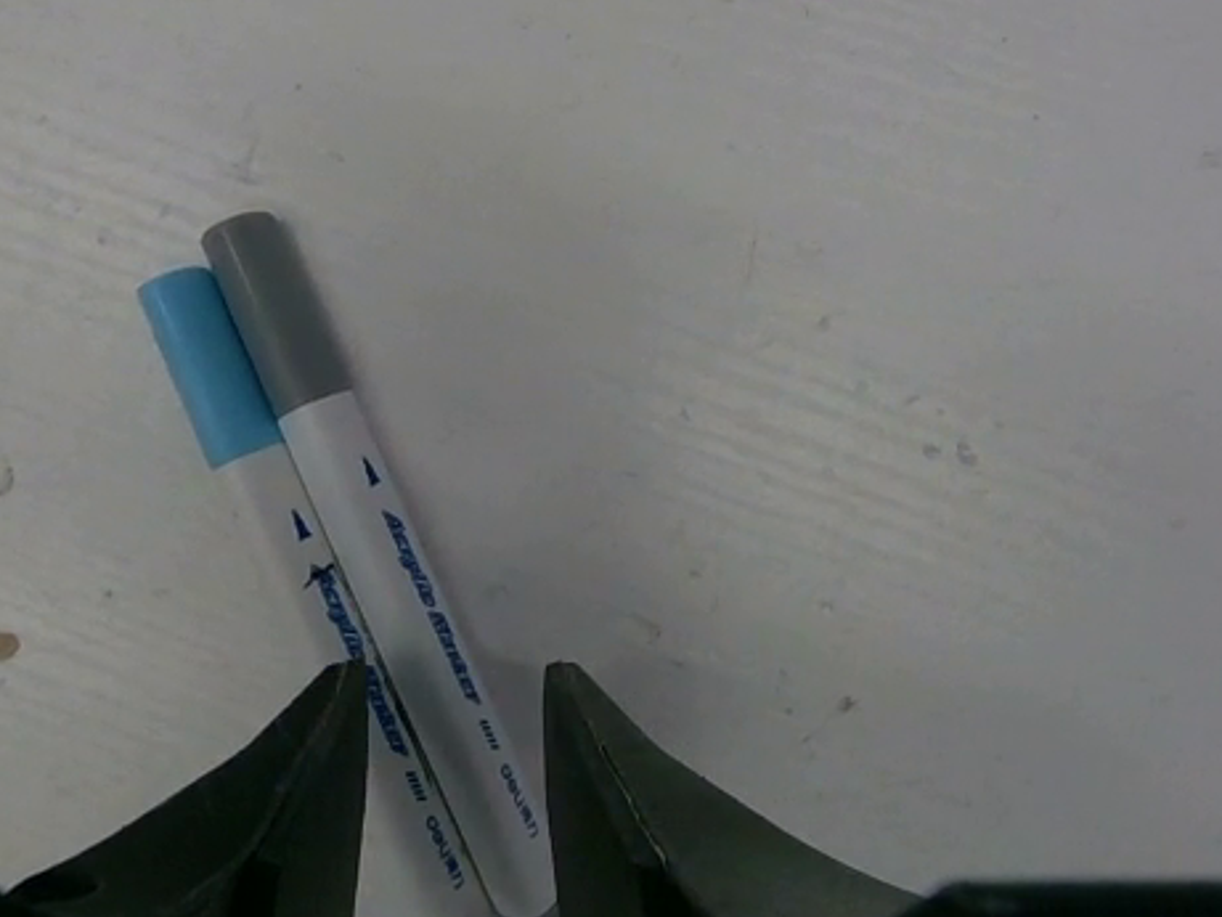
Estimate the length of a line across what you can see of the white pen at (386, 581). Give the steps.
Real size ≈ 1.2 cm
Edges: (355, 595), (428, 563)
Apparent size = sqrt((428 - 355)^2 + (595 - 563)^2) = 80 px
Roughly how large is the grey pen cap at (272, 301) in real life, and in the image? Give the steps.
Real size ≈ 3.0 cm
Edges: (236, 215), (314, 398)
Apparent size = sqrt((314 - 236)^2 + (398 - 215)^2) = 199 px
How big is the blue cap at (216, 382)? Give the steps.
Real size ≈ 3.0 cm
Edges: (170, 274), (247, 455)
Apparent size = sqrt((247 - 170)^2 + (455 - 274)^2) = 197 px
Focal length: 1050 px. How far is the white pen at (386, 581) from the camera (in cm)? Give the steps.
Distance from the camera = focal length * real size / apparent size = 1050 * 1.2 / 80 = 15.8 cm
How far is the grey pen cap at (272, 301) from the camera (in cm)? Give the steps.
Distance from the camera = focal length * real size / apparent size = 1050 * 3.0 / 199 = 15.8 cm
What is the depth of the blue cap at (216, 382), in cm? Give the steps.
Distance from the camera = focal length * real size / apparent size = 1050 * 3.0 / 197 = 16.0 cm
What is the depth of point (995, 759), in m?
0.164
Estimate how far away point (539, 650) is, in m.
0.167
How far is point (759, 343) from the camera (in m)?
0.159
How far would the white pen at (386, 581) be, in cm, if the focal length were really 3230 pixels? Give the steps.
Distance from the camera = focal length * real size / apparent size = 3230 * 1.2 / 80 = 48.5 cm
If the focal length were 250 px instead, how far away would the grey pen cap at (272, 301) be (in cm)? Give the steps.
Distance from the camera = focal length * real size / apparent size = 250 * 3.0 / 199 = 3.8 cm
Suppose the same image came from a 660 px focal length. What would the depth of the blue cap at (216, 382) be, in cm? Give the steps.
Distance from the camera = focal length * real size / apparent size = 660 * 3.0 / 197 = 10.1 cm
